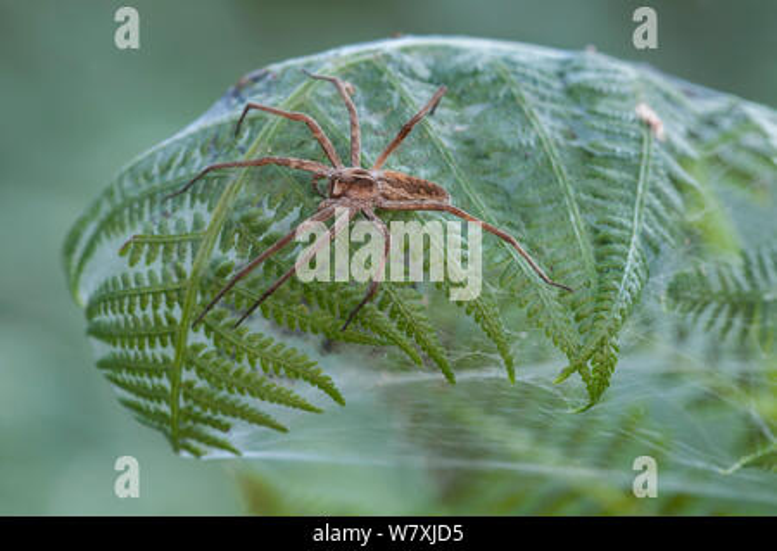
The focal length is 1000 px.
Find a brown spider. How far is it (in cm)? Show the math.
Position in the image: (351, 196)
Endpoints: (168, 196), (565, 285)
Apparent span = sqrt((565 - 168)^2 + (285 - 196)^2) = 407 px
Actual span: about 5.9 cm
Distance from the camera = focal length * actual span / apparent span = 1000 * 5.9 / 407 = 14.5 cm
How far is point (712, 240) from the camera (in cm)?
14.8
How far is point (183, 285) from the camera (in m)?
0.140
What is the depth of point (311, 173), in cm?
14.5
